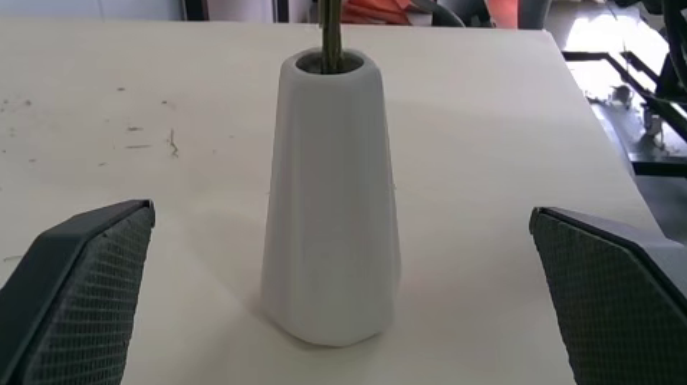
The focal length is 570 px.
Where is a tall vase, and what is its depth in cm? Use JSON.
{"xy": [331, 254], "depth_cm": 26.1}
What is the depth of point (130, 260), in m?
0.092
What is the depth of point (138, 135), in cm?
49.2
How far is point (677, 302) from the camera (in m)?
0.066
